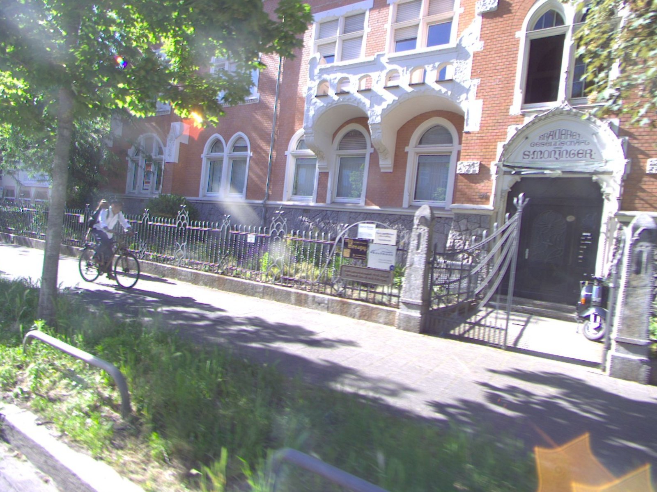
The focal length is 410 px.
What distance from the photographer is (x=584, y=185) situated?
9.73m

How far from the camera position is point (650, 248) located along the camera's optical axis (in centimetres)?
483

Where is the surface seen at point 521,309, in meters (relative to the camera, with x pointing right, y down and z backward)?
(4.56, 1.44, -9.54)

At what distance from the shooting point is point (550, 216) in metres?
10.1

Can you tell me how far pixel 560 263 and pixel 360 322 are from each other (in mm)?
6093

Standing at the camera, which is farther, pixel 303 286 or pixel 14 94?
pixel 303 286

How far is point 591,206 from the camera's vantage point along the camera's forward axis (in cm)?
956

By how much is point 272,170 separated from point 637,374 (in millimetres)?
13348

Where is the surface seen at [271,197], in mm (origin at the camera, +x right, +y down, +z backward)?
(-2244, -1849, -15926)

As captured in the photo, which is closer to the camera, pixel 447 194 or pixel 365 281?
pixel 365 281

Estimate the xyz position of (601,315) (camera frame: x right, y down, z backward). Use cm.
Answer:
(477, 117, -708)

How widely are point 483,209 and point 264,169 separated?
898 cm

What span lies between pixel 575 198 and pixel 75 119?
33.5ft

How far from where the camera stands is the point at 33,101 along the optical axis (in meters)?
4.87

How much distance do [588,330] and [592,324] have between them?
119 millimetres

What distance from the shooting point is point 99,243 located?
8.05 m

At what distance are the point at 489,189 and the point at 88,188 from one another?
20931mm

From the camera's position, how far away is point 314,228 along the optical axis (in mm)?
12149

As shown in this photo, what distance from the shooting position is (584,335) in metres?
7.43

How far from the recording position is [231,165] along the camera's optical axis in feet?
57.4

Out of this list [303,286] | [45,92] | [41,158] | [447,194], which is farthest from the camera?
[41,158]

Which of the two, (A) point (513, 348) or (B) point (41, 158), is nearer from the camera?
(A) point (513, 348)

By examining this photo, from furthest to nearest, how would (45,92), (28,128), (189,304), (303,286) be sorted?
(303,286)
(189,304)
(28,128)
(45,92)
